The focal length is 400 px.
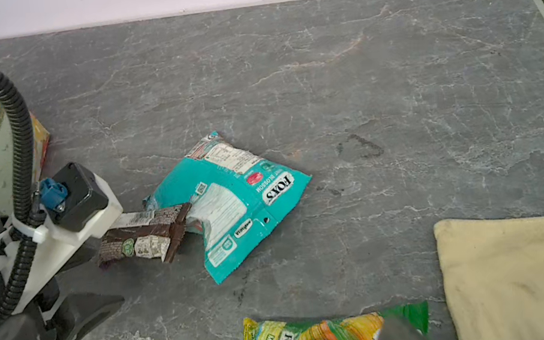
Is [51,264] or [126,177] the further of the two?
[126,177]

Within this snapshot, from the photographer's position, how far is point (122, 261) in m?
0.44

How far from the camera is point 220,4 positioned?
2.291 ft

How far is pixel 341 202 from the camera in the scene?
1.487 feet

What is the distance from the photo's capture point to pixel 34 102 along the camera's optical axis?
624mm

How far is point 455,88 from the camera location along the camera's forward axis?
517 mm

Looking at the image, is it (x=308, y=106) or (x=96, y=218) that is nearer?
(x=96, y=218)

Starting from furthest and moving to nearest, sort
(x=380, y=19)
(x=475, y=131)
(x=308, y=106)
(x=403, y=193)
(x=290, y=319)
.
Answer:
(x=380, y=19) → (x=308, y=106) → (x=475, y=131) → (x=403, y=193) → (x=290, y=319)

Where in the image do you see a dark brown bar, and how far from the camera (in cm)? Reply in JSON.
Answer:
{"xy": [146, 243], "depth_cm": 39.7}

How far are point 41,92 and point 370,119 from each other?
0.53 m

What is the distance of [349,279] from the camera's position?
16.10 inches

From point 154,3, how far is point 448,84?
51.5 centimetres

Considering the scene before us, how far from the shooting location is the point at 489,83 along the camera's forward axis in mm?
515

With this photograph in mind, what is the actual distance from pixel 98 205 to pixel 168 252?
5.66 inches

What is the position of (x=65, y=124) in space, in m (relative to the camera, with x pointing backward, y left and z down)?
(-0.581, 0.321, -0.065)

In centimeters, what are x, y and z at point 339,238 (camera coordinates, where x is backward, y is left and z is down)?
(-43.1, -6.3, 6.1)

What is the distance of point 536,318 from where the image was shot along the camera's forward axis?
14.60 inches

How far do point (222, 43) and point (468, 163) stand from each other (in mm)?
373
